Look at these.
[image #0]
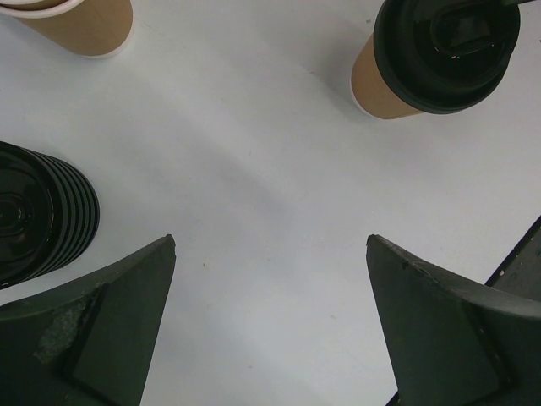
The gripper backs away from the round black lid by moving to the right.
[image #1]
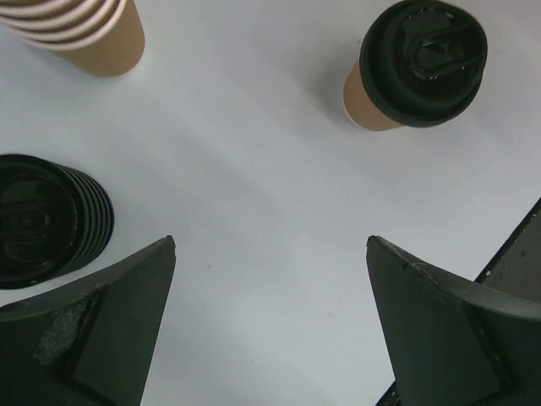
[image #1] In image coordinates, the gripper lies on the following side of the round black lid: left.
